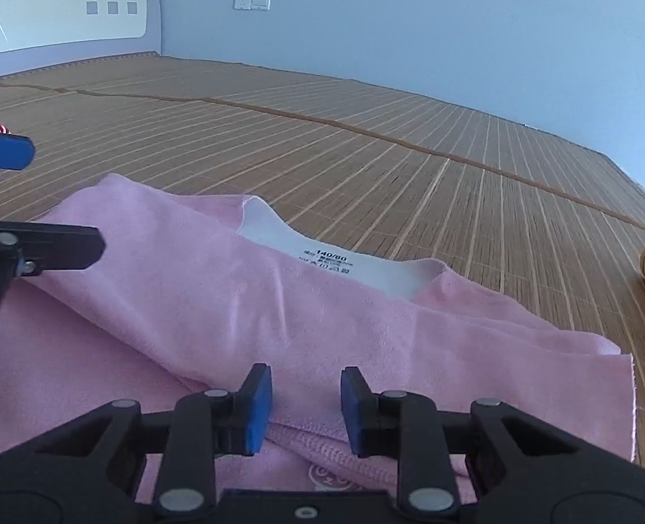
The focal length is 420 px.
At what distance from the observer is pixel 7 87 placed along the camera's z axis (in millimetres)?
905

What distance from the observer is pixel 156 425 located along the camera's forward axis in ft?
0.284

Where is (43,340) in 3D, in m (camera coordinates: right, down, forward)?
(-0.139, 0.039, 0.177)

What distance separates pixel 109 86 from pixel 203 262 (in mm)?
913

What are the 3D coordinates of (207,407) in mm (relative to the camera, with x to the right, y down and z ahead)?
(-26, 32, 89)

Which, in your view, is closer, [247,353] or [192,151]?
[247,353]

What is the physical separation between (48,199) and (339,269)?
0.863 ft

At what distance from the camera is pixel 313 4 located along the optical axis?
1460 mm

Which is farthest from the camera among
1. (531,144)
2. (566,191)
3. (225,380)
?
(531,144)

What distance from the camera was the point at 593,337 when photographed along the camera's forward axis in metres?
0.207

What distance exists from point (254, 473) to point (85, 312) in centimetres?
12.0

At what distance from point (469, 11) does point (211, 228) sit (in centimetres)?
145.4

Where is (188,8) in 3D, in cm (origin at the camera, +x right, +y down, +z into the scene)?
(-59.9, -117.6, 163.5)

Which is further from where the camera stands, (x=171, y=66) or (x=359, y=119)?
(x=171, y=66)

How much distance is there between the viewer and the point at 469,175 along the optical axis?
0.561 metres

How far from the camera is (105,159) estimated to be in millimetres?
418

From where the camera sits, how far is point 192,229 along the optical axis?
268 mm

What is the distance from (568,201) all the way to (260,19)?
4.923 ft

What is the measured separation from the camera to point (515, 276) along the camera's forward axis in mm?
317

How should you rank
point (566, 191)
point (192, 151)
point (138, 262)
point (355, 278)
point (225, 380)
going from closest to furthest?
point (225, 380) < point (138, 262) < point (355, 278) < point (192, 151) < point (566, 191)

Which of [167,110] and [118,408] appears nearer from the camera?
[118,408]

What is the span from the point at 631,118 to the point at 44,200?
1691 mm

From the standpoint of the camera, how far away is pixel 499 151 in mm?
779
